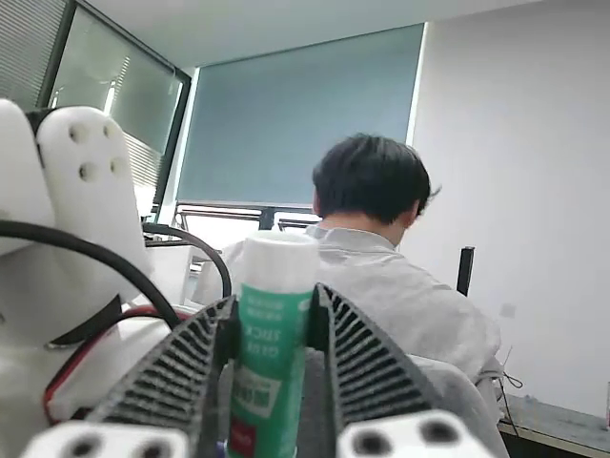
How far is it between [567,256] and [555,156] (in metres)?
0.466

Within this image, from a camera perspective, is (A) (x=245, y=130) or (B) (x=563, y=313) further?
(A) (x=245, y=130)

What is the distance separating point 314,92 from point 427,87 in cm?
75.6

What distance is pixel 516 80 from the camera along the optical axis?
2.144 meters

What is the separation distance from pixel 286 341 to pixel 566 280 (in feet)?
6.727

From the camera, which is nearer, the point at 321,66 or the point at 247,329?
the point at 247,329

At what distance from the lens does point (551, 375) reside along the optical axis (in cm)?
180.0

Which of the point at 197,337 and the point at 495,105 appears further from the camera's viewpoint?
the point at 495,105

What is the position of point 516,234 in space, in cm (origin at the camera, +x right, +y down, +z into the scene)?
(94.2, 2.3, 200.5)

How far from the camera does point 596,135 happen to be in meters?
1.908

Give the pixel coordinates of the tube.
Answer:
(270, 362)

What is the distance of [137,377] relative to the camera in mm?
92

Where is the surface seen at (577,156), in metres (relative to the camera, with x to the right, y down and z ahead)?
(1.180, -0.324, 1.931)

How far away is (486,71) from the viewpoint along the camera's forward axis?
7.331 ft

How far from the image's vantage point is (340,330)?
0.111 m

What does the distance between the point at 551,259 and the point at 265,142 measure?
1870 millimetres

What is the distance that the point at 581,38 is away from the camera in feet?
6.639

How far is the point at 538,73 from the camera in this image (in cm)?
209.4
